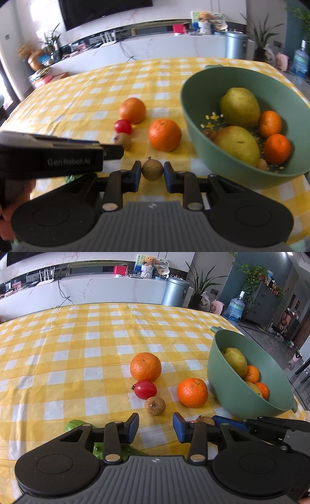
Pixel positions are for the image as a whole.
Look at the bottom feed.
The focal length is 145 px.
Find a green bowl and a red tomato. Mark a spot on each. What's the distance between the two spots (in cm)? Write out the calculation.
Green bowl: at (229, 391), depth ≈ 18.4 cm
Red tomato: at (145, 389), depth ≈ 19.2 cm
Offset in the image plane ≈ 11.6 cm
Depth offset = 19.2 − 18.4 = 0.8 cm
Distance = √(offset in the image plane² + depth offset²) = √(11.6² + 0.8²) = 11.6 cm
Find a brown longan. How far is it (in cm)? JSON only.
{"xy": [155, 406], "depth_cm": 17.8}
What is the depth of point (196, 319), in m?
0.46
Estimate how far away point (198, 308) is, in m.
1.85
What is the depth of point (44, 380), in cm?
18.2
